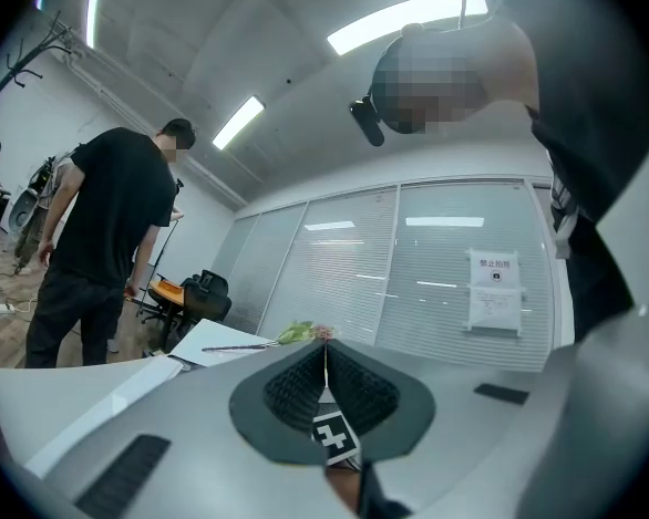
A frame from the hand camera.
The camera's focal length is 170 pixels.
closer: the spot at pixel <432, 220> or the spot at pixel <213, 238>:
the spot at pixel <432, 220>
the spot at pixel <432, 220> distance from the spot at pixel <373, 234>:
37.8 centimeters
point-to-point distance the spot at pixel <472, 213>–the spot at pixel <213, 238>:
337.1 centimeters
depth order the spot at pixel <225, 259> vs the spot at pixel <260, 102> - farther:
the spot at pixel <225, 259>
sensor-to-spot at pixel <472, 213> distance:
74.5 centimeters
